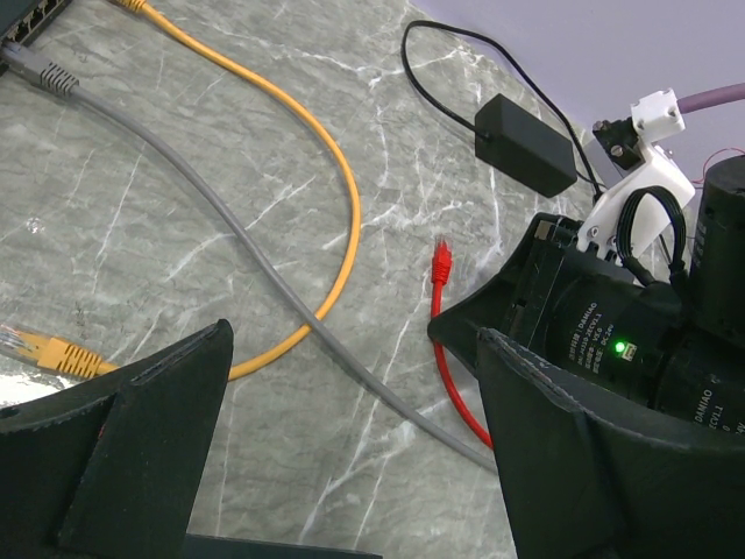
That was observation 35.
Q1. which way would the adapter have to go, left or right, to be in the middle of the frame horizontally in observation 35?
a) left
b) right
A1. a

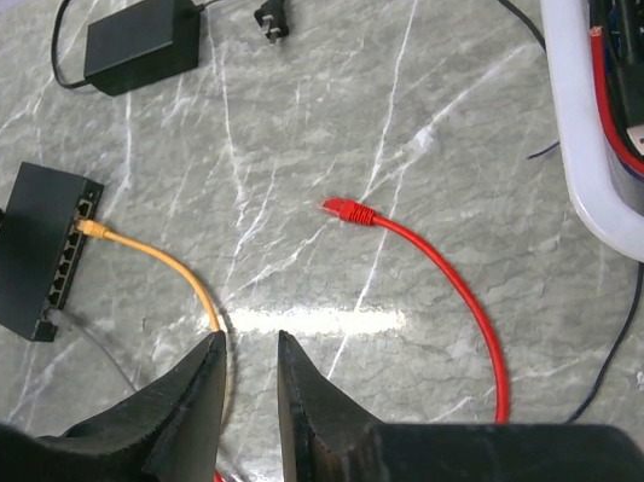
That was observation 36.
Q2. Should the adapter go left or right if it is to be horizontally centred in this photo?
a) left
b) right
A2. b

